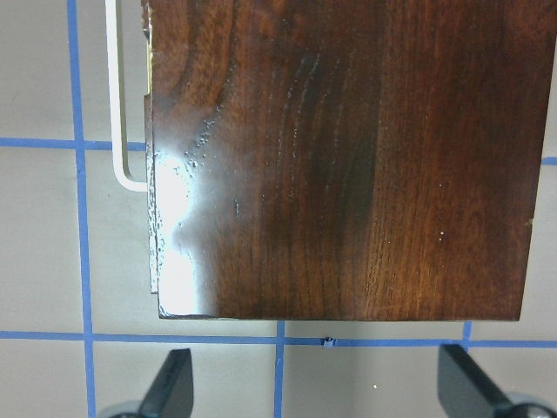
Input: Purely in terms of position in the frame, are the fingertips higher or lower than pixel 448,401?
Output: higher
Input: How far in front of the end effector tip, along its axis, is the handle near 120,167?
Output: 0.156 metres
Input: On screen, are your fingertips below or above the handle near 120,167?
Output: below
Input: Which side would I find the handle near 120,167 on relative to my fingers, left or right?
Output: left
